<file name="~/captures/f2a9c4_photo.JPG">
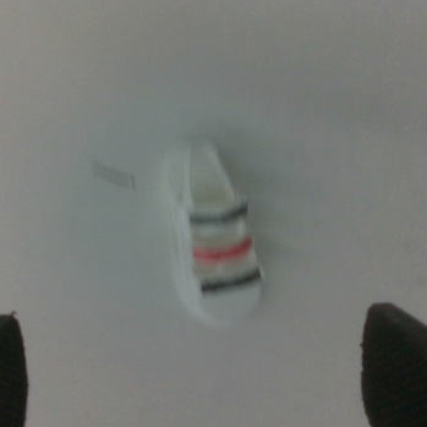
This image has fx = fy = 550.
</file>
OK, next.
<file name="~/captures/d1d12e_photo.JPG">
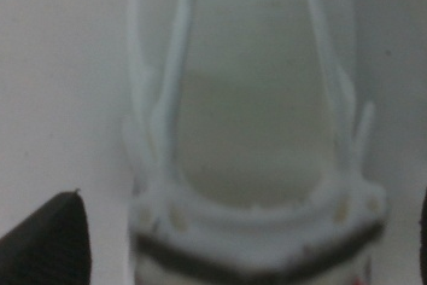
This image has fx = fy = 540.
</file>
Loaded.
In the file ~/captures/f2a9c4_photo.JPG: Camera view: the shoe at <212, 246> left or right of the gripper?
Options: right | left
right
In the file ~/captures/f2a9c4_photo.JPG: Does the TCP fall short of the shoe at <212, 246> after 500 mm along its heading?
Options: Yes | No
No
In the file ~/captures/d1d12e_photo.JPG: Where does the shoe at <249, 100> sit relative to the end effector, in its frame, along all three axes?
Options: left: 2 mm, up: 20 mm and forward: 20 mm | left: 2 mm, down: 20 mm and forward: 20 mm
left: 2 mm, up: 20 mm and forward: 20 mm
